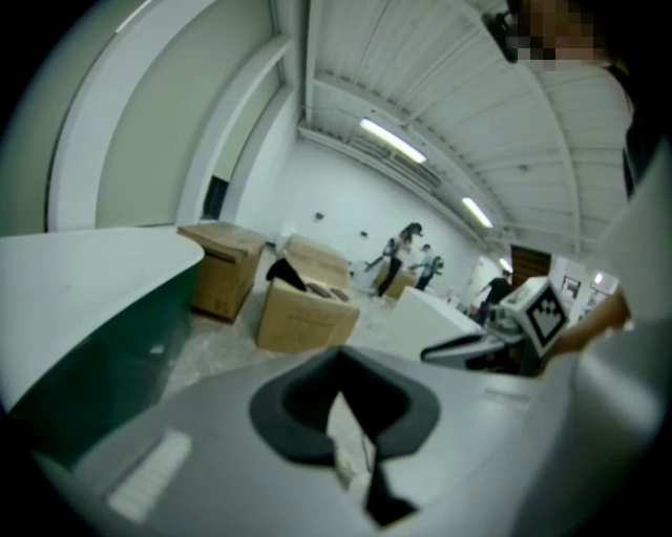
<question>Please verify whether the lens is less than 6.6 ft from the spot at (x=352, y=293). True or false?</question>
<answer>True.</answer>
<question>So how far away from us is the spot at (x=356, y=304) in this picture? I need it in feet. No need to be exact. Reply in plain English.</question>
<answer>The camera is separated from the spot at (x=356, y=304) by 3 ft.</answer>
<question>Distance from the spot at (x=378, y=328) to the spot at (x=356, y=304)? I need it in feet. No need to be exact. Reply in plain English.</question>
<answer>The spot at (x=356, y=304) and the spot at (x=378, y=328) sit about 3 ft from each other.</answer>
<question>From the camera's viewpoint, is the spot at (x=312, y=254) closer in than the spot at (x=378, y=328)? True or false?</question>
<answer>True.</answer>
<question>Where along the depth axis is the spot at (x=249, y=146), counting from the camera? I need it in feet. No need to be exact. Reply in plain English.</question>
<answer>The depth of the spot at (x=249, y=146) is 5 ft.</answer>
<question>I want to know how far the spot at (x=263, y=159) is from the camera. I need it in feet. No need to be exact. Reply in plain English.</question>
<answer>Along the camera's viewing axis, the spot at (x=263, y=159) is 6 ft out.</answer>
